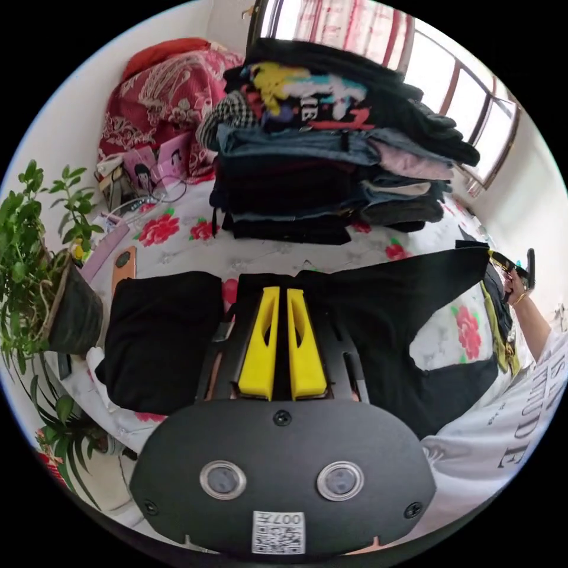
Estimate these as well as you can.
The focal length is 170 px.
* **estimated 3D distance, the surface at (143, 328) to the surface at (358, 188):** 515 millimeters.
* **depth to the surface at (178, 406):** 177 millimeters.
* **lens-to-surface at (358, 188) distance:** 319 millimeters.
